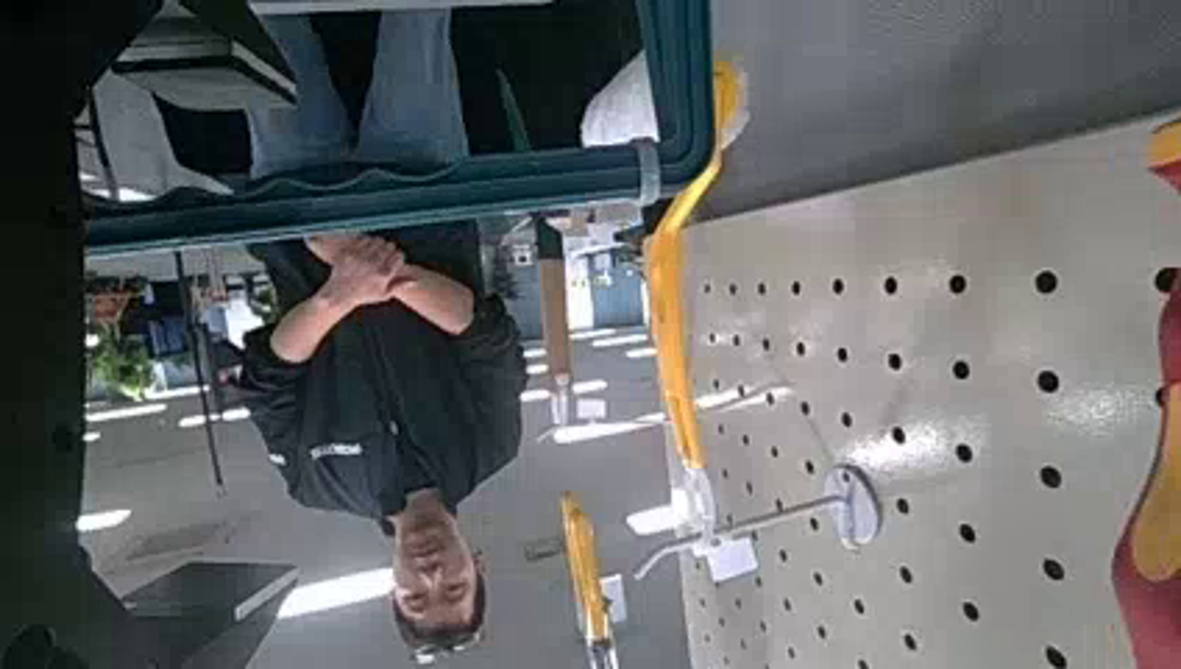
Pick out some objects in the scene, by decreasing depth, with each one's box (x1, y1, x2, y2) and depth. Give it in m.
- red and yellow object: [560, 493, 613, 644], 0.392 m
- metal pegboard hook: [632, 466, 883, 580], 0.259 m
- red and yellow object: [646, 61, 741, 471], 0.221 m
- white pegboard: [682, 123, 1181, 669], 0.194 m
- teal plastic bin: [86, 0, 713, 256], 0.142 m

